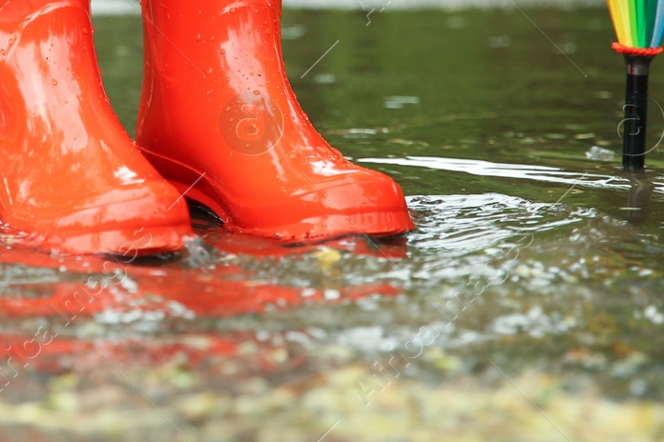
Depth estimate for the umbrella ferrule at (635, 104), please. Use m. 1.695
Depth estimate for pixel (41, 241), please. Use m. 1.537
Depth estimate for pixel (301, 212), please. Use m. 1.563
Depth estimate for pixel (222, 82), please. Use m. 1.649
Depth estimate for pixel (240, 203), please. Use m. 1.611
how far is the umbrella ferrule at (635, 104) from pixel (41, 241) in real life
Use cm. 42.8
